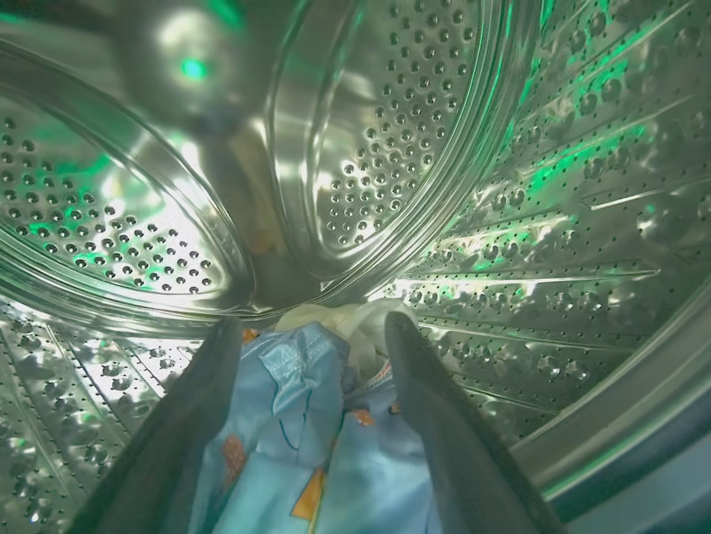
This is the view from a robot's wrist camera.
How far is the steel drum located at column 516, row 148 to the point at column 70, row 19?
Somewhere around 0.342 m.
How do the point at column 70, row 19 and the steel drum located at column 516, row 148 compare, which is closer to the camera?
The point at column 70, row 19 sits closer.
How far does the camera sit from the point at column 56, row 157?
It's 0.273 m away.
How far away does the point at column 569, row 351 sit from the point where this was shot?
About 0.238 m from the camera.
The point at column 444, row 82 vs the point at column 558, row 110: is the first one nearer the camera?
No.
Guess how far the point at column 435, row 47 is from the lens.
Roughly 0.302 m.
